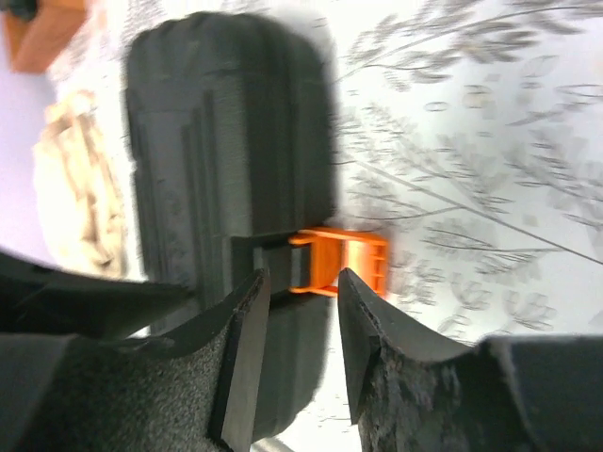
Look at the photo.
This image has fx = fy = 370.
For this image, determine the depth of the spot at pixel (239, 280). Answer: As far as I can tell, the spot at pixel (239, 280) is 182 millimeters from the camera.
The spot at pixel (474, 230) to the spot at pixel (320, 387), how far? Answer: Straight-line distance, the spot at pixel (474, 230) to the spot at pixel (320, 387): 154 millimeters.
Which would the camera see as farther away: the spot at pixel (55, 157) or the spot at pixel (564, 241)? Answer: Between the spot at pixel (564, 241) and the spot at pixel (55, 157), the one that lies farther from the camera is the spot at pixel (55, 157).
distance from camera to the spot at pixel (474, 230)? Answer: From the viewpoint of this photo, the spot at pixel (474, 230) is 155 millimeters away.
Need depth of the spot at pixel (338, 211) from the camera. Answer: In this image, the depth of the spot at pixel (338, 211) is roughly 209 millimeters.
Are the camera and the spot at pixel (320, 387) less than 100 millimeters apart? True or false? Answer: false
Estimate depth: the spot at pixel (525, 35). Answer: The distance from the camera to the spot at pixel (525, 35) is 130 millimeters.
